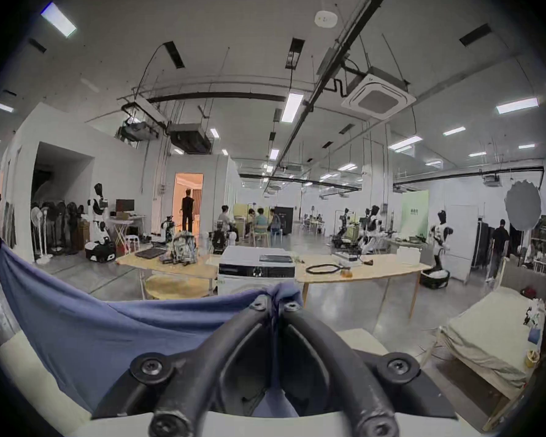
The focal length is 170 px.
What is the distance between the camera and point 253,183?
26.567ft

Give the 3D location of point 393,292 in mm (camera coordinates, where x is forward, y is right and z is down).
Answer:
(2448, 2156, 1320)

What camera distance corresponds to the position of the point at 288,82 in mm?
3217

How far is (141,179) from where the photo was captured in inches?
187.41

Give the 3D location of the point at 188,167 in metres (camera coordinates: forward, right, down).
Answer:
(5.726, -3.082, -1.866)

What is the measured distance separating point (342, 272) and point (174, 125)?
18.025 ft

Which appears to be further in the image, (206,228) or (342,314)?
(206,228)

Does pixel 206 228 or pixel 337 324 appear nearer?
pixel 337 324

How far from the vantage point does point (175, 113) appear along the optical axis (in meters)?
4.88

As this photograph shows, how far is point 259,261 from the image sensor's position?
1321 millimetres

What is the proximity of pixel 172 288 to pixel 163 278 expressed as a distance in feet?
0.89

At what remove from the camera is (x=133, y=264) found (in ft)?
3.74

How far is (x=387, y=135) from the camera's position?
5.53 m

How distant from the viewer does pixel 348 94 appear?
233.3cm

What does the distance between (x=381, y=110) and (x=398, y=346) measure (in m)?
3.60

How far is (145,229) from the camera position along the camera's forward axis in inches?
190.03

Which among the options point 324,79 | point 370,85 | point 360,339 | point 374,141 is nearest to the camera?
point 360,339

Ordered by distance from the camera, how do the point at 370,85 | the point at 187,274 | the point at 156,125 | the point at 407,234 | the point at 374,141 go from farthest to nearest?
the point at 374,141
the point at 156,125
the point at 407,234
the point at 370,85
the point at 187,274

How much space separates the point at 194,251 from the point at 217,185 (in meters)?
4.92

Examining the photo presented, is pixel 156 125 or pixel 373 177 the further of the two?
pixel 373 177

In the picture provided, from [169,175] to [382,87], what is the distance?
6703 millimetres

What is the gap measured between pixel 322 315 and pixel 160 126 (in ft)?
21.01

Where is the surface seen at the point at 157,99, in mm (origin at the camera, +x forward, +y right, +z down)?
(2836, -2675, -2748)
